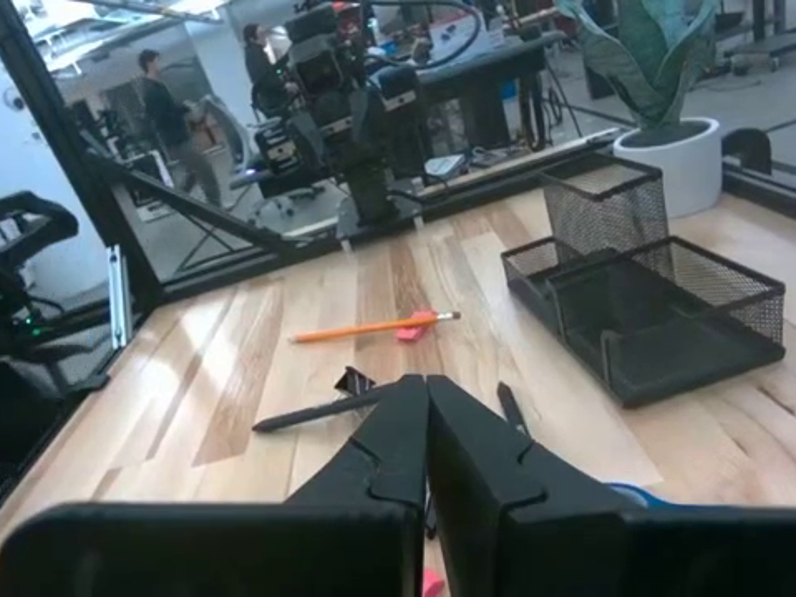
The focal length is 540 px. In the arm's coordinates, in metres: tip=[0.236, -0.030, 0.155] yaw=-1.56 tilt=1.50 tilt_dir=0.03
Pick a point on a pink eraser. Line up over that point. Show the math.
Pink eraser: at (410, 334)
Going straight down, the gripper lands: below the image
Gap right in the image ~ -0.024 m
Gap up in the image ~ 0.335 m
Image right, in the arm's axes = (cos(yaw), sin(yaw)) = (cos(-1.56), sin(-1.56)) = (0.011, -1.000)
Image up, in the arm's axes = (-sin(yaw), cos(yaw)) = (1.000, 0.011)
Move = gap right * image right + gap up * image up = -0.024 * (0.011, -1.000) + 0.335 * (1.000, 0.011) = (0.335, 0.028) m
Goal = tip + move = (0.236, -0.030) + (0.335, 0.028) = (0.571, -0.002) m
Length of the move = sqrt(0.335**2 + 0.028**2) = 0.336 m
Lined up before moving (within 0.02 m)? 0.336 >= 0.02, so no
